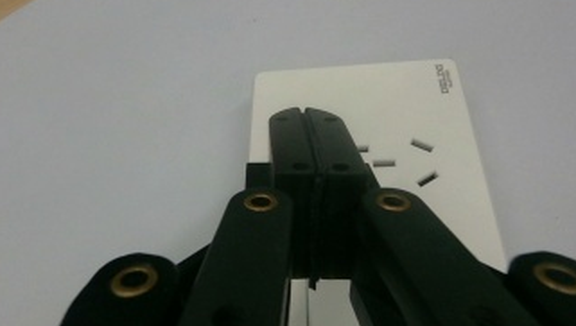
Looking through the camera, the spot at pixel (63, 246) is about 17.2 centimeters away.
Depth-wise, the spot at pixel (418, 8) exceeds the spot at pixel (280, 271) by 15.5 centimeters.
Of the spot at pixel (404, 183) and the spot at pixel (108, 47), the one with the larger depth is the spot at pixel (108, 47).
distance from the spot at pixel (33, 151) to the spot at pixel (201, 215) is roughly 10.6 centimeters
